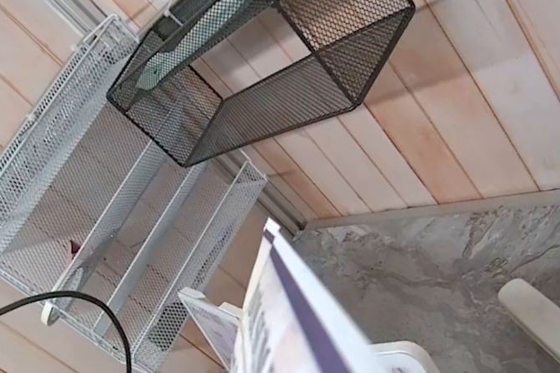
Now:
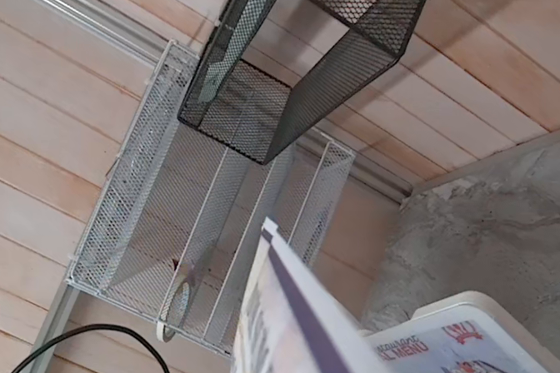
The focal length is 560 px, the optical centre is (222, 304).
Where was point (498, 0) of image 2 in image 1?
[429, 77]
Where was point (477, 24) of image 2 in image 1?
[405, 92]
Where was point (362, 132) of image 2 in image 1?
[275, 159]
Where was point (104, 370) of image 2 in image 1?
out of view
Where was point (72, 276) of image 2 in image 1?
out of view
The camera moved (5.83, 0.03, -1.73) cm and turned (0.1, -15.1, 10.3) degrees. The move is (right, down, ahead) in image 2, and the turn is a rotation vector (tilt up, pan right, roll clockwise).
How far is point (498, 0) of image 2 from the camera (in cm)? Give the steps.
Match in image 1: (429, 77)
Lens distortion: small, but non-square pixels can throw off triangulation
Estimated depth ≈ 54.4 cm
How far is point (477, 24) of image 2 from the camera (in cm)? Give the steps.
Match in image 1: (405, 92)
Lens distortion: small, but non-square pixels can throw off triangulation
Estimated depth ≈ 58.3 cm
